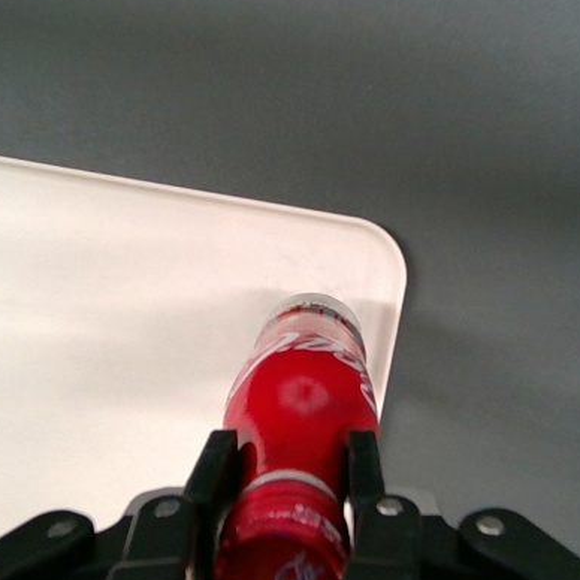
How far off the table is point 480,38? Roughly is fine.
Approximately 0 millimeters.
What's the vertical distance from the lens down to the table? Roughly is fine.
Approximately 334 millimeters.
